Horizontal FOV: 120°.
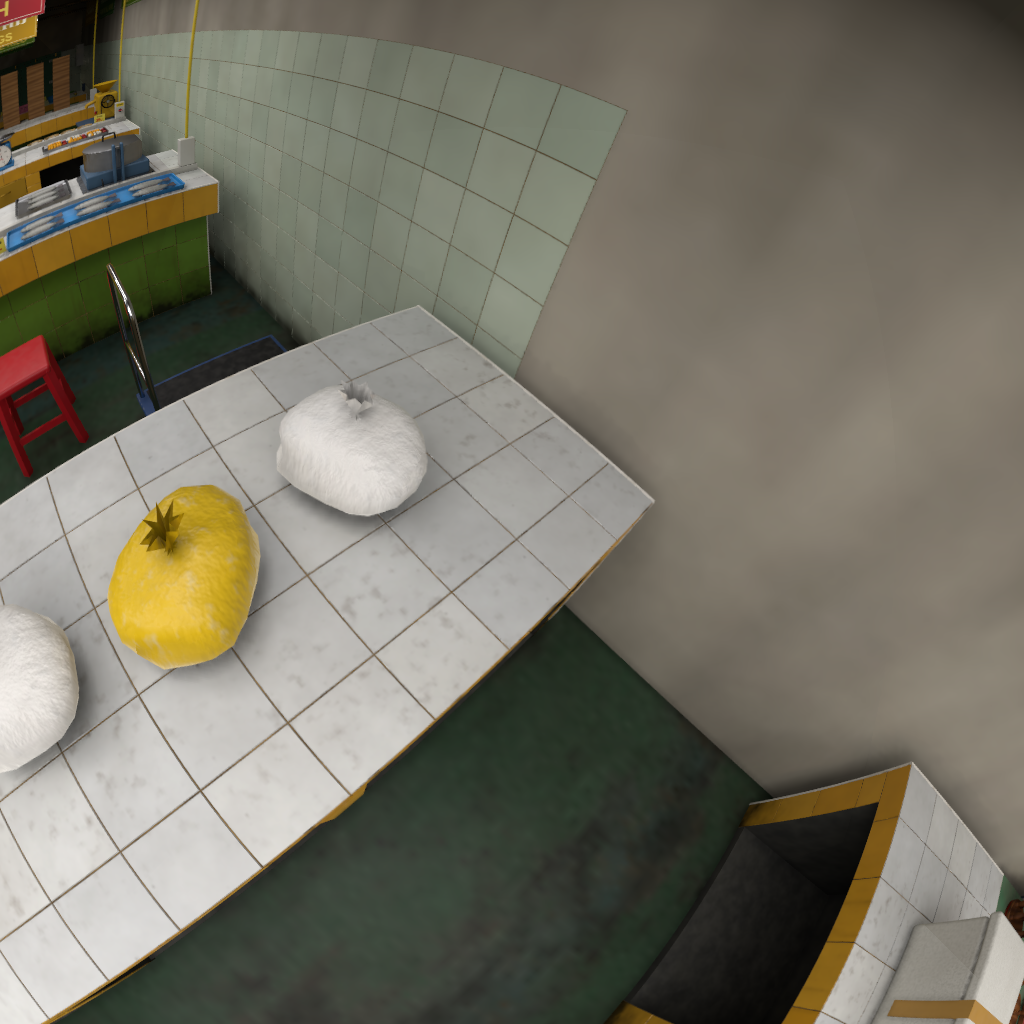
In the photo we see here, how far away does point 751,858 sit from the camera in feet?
4.726

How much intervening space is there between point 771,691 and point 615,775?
2.075 ft

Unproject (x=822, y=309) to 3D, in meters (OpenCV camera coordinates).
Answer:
(0.650, -0.424, 0.821)

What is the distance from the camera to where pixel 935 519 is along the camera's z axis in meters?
0.832

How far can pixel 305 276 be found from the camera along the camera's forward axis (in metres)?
2.001

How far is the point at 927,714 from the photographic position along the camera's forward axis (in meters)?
1.015

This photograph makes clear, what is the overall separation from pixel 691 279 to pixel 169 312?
9.207 feet

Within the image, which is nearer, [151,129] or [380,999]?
[380,999]

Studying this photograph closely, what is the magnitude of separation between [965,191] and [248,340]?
2905mm

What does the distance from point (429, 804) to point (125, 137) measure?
3.593m

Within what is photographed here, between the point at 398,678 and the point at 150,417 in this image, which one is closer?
the point at 398,678

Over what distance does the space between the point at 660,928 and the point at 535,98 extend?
8.557ft

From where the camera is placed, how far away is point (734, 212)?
2.735 feet

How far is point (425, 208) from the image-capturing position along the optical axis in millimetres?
1359

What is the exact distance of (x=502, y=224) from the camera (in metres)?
1.224

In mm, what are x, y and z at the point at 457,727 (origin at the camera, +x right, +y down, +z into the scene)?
(-184, 727, 1537)

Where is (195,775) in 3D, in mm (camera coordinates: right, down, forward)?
(-513, 427, 597)

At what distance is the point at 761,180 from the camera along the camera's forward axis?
0.755 meters

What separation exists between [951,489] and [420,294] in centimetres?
168.4

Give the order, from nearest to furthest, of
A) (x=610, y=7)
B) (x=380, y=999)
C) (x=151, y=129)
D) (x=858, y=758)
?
(x=610, y=7)
(x=380, y=999)
(x=858, y=758)
(x=151, y=129)

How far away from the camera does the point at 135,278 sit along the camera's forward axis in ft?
6.254

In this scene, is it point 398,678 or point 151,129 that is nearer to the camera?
point 398,678

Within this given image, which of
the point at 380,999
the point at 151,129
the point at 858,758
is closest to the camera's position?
the point at 380,999
